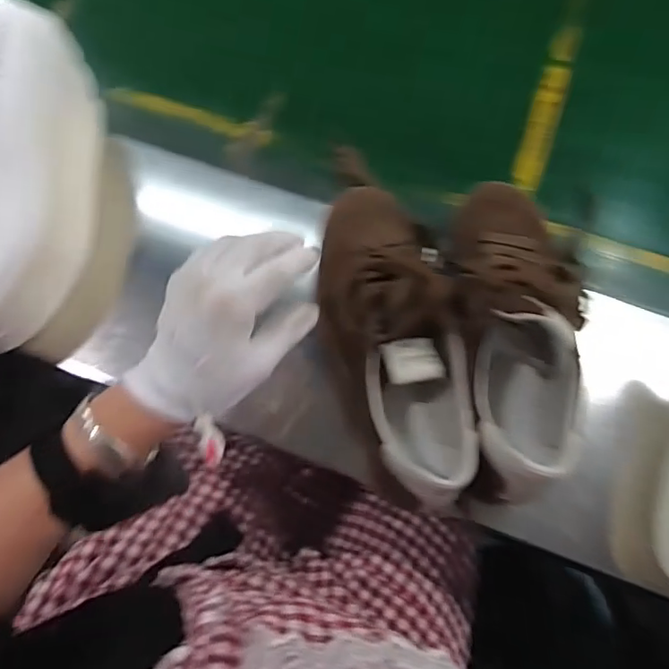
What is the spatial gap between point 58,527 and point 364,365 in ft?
0.708

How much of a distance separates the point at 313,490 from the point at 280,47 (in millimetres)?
652

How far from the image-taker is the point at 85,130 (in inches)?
18.23

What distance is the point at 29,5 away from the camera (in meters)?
0.404

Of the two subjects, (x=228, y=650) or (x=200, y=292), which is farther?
(x=200, y=292)

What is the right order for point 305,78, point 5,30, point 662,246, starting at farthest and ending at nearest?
point 305,78, point 662,246, point 5,30

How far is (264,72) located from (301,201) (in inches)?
14.30

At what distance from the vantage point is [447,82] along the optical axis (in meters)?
0.757

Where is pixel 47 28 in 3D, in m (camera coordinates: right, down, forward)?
(-0.229, -0.244, 0.409)

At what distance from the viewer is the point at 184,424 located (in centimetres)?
32.2

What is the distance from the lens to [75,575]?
440 millimetres

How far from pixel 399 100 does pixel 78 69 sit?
49.1 centimetres

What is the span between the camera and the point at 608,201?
0.630 meters

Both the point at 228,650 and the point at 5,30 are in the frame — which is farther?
the point at 5,30

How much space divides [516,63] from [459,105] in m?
0.088

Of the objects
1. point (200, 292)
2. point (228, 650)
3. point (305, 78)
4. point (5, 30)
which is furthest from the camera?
point (305, 78)

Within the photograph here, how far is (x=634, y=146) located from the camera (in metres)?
0.602

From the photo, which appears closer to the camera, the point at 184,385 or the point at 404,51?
the point at 184,385

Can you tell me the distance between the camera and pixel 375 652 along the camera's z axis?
0.862 feet

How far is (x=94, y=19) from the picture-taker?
0.731 metres

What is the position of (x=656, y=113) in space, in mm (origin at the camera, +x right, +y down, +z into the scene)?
(343, -237, 581)

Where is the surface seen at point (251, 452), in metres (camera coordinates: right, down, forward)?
(-0.083, 0.114, 0.545)

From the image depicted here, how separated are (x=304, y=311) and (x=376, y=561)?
11.22 inches
